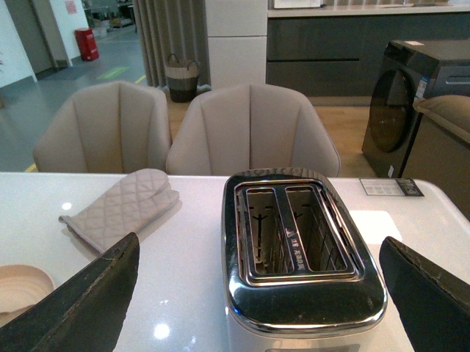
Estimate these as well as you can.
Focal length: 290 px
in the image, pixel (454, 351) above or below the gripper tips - Below
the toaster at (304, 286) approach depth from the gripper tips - 0.109 m
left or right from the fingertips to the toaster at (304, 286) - Right
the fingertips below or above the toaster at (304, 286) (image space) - Above
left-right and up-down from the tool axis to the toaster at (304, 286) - Right: 0.056 m / down: 0.152 m
